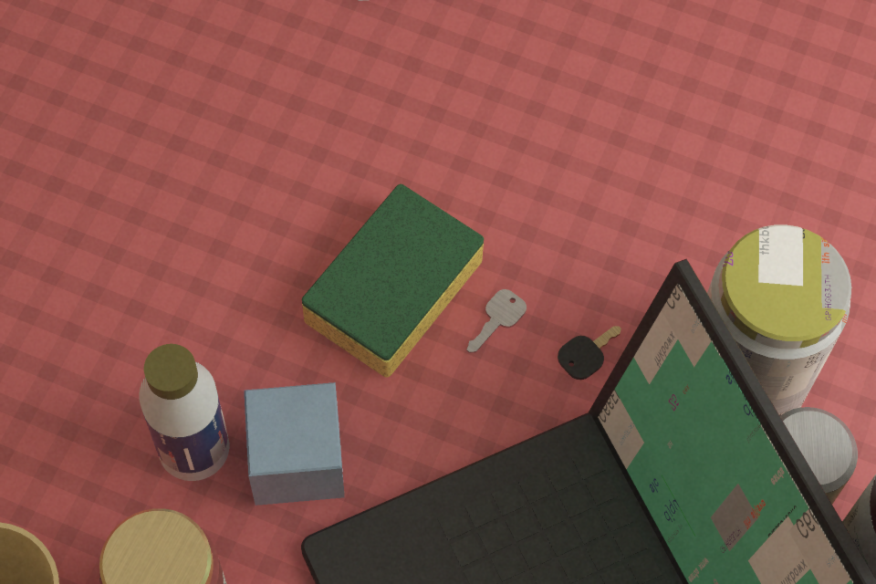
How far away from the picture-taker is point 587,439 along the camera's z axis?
1.140 meters

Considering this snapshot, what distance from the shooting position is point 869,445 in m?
1.154

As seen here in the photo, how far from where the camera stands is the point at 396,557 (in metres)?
1.103

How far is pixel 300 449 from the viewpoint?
1.085 metres

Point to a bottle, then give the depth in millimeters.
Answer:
(183, 413), 1046 millimeters

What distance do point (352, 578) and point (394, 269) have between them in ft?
0.674

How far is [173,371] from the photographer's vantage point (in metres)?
1.026

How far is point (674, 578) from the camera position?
3.612ft

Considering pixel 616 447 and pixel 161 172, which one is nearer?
pixel 616 447

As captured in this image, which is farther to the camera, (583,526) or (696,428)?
(583,526)

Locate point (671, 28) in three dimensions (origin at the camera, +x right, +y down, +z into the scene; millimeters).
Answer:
(170, -192, 1292)

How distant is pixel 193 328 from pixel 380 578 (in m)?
0.216

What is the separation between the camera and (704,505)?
1040mm

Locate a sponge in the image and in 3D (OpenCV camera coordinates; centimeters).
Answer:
[392,279], at (-3.0, -0.8, 116.2)

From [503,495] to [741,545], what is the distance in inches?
6.72

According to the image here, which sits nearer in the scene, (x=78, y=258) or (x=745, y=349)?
(x=745, y=349)

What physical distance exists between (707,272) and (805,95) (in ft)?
0.534

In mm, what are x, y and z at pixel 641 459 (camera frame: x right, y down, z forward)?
(126, 104, 1098)

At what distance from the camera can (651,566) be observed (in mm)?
1103
